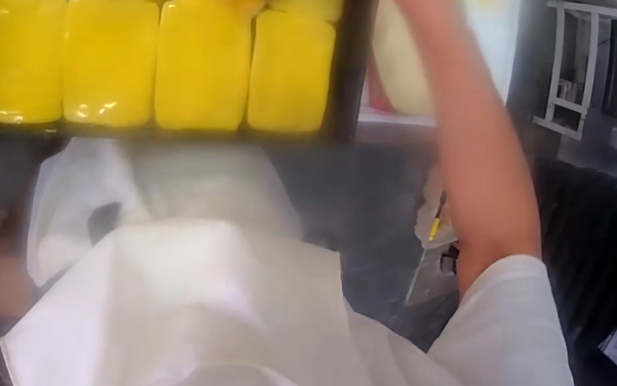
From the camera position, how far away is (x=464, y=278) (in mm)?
354

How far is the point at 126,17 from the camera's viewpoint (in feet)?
1.103

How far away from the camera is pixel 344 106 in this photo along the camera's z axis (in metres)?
0.446

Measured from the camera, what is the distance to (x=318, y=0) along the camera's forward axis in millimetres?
408

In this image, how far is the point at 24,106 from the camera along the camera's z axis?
322mm

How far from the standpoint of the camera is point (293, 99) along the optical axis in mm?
445

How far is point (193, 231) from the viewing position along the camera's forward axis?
30.5 cm
